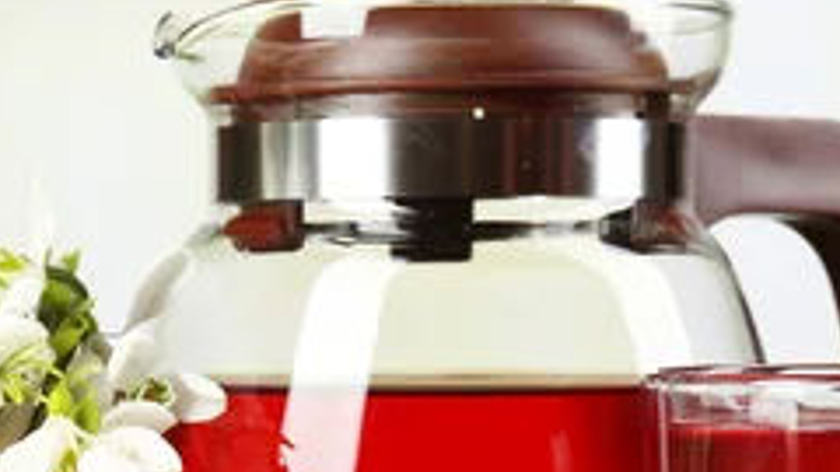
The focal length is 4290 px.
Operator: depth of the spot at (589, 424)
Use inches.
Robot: approx. 29.0 inches
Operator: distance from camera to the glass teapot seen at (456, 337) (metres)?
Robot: approx. 0.743 metres
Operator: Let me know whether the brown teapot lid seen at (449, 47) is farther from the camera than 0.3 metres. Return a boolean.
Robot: true
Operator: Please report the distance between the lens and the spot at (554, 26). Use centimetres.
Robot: approx. 73.7 centimetres
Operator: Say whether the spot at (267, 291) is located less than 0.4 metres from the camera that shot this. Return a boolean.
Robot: false
